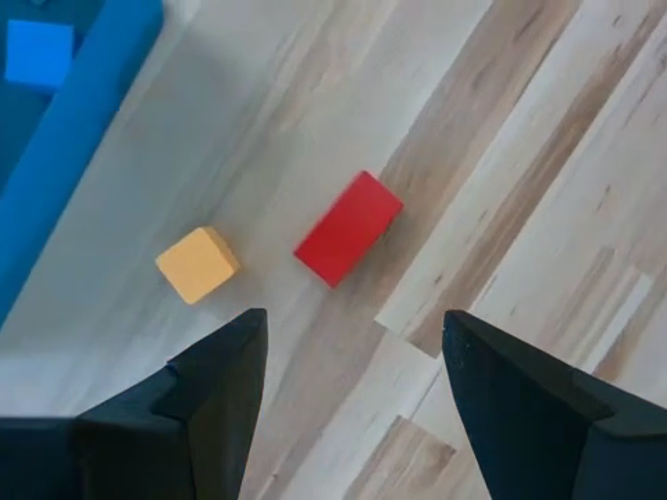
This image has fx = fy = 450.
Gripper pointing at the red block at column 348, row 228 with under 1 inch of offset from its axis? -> yes
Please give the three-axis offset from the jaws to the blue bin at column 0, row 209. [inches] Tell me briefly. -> Roughly 5.6 inches left, 0.4 inches up and 3.2 inches forward.
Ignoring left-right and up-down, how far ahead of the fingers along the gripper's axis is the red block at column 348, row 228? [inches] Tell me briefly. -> Approximately 5.4 inches.
